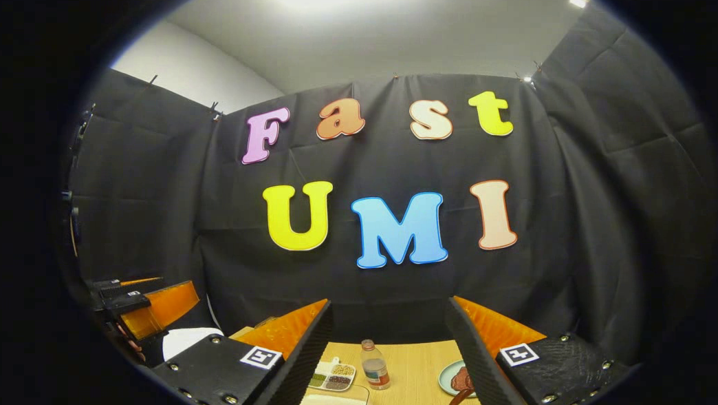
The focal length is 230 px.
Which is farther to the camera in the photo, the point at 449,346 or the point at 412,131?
the point at 412,131

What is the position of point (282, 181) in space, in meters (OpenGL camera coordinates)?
(-0.346, 0.107, -0.949)

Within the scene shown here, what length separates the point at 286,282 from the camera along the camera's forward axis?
0.854 m

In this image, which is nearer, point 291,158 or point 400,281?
point 400,281

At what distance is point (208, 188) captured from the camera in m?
0.946

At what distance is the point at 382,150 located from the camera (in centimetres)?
89.3

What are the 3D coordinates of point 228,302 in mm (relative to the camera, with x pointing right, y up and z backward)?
(-659, -535, -836)

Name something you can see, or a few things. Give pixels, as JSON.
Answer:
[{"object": "pale green plate", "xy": [448, 376]}, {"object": "rice cooker", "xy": [189, 337]}]

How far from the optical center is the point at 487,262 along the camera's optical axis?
2.296 ft

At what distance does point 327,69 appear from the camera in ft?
6.683

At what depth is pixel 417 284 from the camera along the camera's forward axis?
752mm

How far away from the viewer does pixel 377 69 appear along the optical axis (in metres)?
1.988

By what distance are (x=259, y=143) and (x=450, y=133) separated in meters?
0.916

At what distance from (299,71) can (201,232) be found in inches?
85.62

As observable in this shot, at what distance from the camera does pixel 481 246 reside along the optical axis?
2.369ft

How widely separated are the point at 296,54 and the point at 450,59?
162.2 cm

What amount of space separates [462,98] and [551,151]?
52.2 centimetres

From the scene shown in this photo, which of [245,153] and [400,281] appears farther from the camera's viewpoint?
[245,153]
